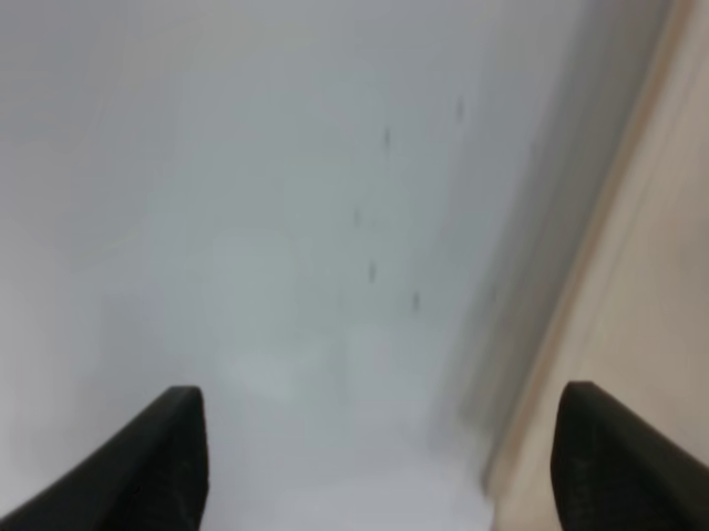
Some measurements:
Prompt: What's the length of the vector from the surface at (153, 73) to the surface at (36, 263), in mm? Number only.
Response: 103

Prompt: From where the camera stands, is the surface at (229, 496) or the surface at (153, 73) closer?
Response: surface at (153, 73)

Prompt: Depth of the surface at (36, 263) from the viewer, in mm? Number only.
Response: 302

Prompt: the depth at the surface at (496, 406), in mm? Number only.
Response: 310

